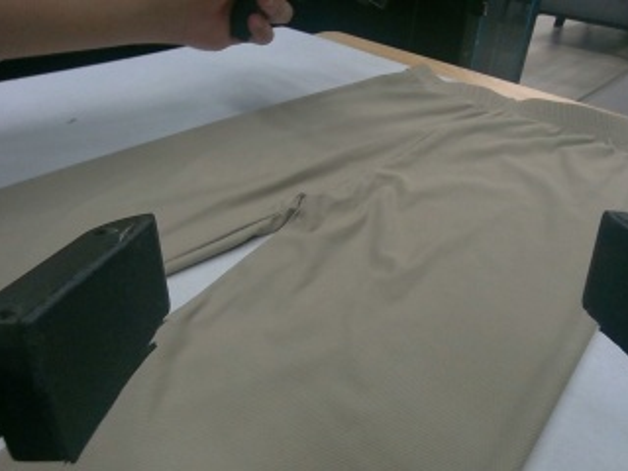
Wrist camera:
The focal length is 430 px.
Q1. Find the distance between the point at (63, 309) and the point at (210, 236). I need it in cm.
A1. 21.2 cm

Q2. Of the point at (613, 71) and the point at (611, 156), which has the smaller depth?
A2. the point at (611, 156)

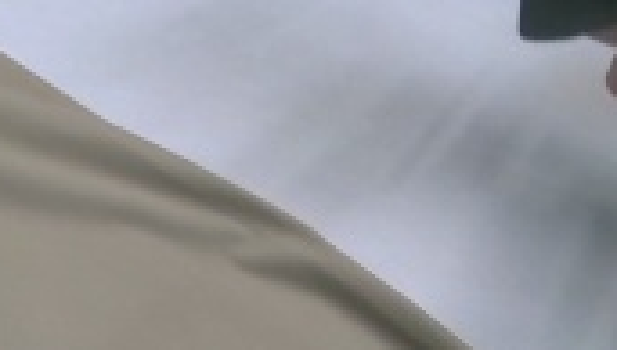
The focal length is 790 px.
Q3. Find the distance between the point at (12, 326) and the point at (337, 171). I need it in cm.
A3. 15.2 cm

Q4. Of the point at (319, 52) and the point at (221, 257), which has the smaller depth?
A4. the point at (221, 257)

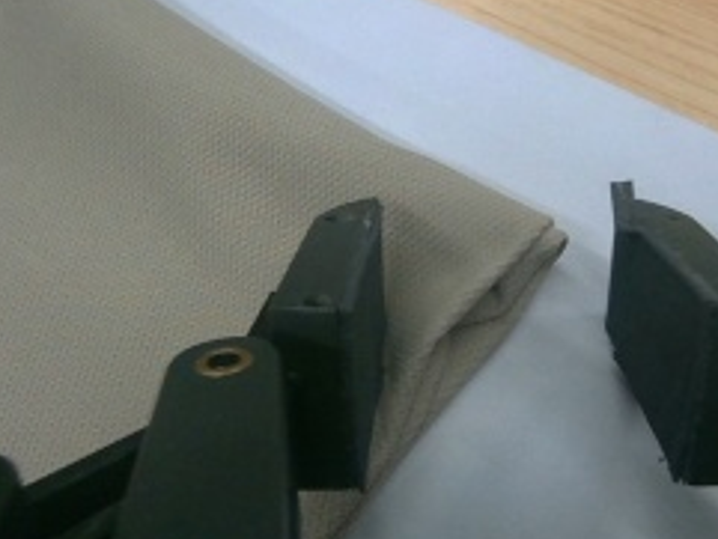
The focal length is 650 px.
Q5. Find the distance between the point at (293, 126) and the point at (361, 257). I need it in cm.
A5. 3.8 cm

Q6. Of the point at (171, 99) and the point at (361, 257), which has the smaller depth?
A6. the point at (361, 257)

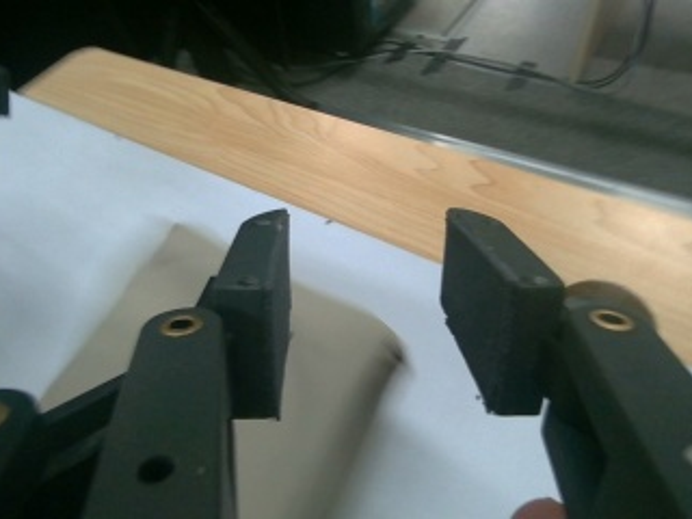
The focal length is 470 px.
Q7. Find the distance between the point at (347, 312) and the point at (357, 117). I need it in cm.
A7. 130.4 cm

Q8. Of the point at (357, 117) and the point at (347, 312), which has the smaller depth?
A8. the point at (347, 312)

